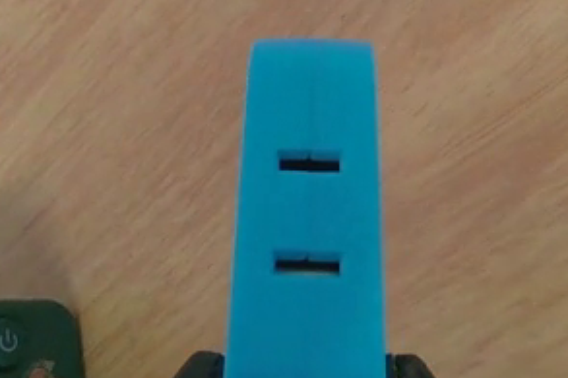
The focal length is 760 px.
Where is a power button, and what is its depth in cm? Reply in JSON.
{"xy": [4, 340], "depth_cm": 20.0}
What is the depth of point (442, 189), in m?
0.172
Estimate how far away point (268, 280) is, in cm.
8.0
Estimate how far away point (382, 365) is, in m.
0.076
